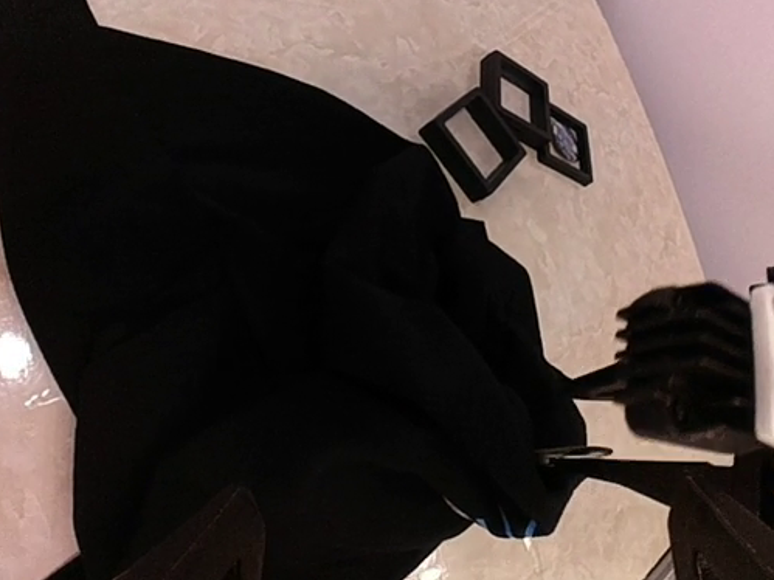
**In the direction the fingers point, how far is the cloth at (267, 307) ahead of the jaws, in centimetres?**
~15.8 cm

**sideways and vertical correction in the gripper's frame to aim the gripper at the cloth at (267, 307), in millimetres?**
94 mm left, 54 mm down

